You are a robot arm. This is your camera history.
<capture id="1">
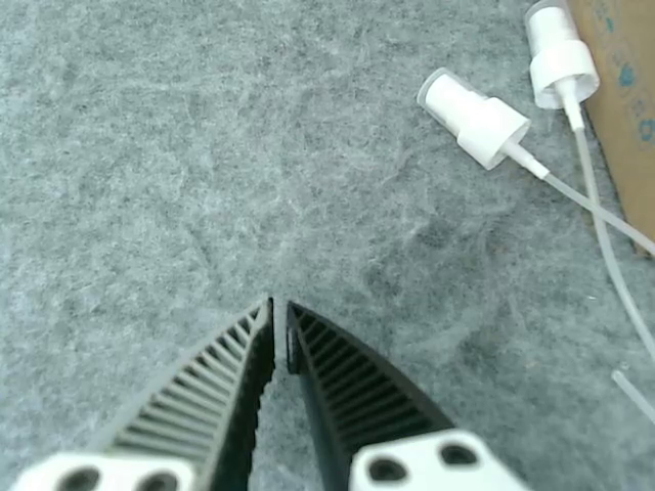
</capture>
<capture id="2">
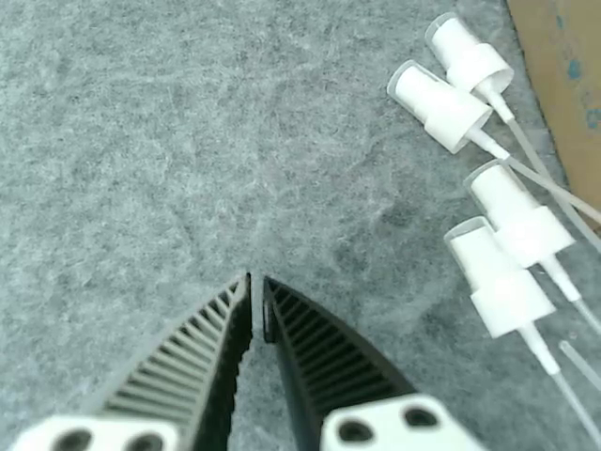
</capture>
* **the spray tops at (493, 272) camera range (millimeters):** 155
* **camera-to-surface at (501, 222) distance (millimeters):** 162
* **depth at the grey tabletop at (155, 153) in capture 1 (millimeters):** 197
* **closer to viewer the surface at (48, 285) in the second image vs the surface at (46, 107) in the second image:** surface at (48, 285) in the second image
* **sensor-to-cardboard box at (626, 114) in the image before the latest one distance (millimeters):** 174
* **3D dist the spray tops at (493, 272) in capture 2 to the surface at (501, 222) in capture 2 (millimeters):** 21
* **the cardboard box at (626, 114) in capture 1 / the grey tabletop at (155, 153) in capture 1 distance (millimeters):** 188
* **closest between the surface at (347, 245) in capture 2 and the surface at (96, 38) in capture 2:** surface at (347, 245) in capture 2
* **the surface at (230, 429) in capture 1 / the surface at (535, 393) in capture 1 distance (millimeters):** 111
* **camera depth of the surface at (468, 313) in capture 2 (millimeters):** 162
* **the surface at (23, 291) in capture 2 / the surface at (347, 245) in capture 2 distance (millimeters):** 135
